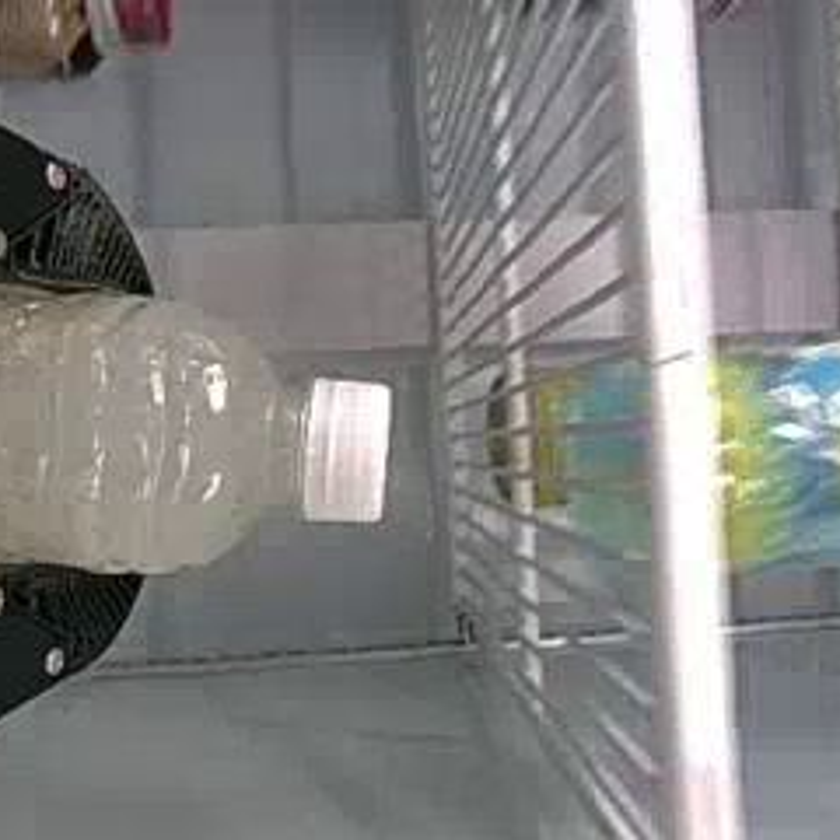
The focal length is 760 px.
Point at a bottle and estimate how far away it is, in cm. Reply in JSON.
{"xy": [26, 428], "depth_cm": 14.1}
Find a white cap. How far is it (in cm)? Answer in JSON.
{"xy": [344, 439], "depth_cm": 15.8}
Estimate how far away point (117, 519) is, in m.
0.145
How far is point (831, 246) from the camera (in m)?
0.509
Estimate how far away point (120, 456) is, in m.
0.143
